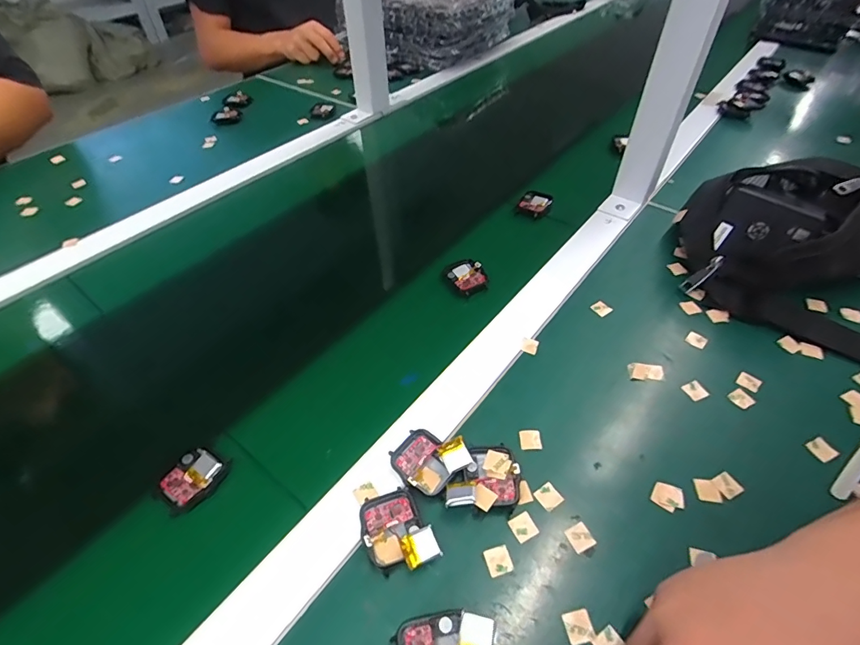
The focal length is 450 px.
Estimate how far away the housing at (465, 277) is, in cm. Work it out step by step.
Opposite edges: (448, 282), (483, 267)
Actual span: about 3.9 cm
Span in pixels = sqrt((483 - 448)^2 + (282 - 267)^2) = 38 px
Depth = focal length * actual span / span in pixels = 450 * 3.9 / 38 = 46.2 cm
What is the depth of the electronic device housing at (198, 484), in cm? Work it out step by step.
Opposite edges: (221, 457), (172, 512)
Actual span: about 5.2 cm
Span in pixels = sqrt((221 - 172)^2 + (512 - 457)^2) = 74 px
Depth = focal length * actual span / span in pixels = 450 * 5.2 / 74 = 31.6 cm
